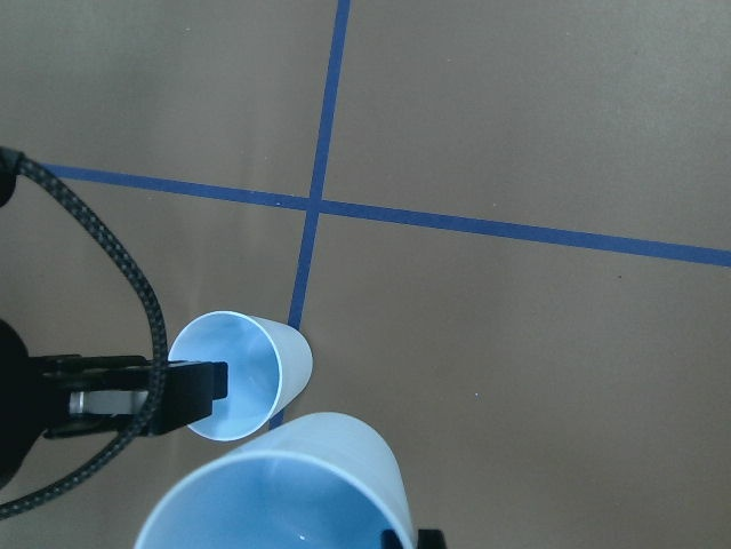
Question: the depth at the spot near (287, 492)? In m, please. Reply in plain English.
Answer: 0.213 m, roughly.

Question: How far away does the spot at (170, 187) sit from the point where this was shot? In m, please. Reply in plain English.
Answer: 0.424 m or so.

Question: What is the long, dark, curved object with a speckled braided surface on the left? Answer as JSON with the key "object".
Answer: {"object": "cable"}

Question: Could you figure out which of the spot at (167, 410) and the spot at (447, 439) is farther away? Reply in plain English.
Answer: The spot at (447, 439) is more distant.

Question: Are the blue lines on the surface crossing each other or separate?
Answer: The blue lines cross each other.

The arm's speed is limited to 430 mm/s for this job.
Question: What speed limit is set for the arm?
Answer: 430 mm/s

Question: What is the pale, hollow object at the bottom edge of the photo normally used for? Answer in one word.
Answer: Drinking

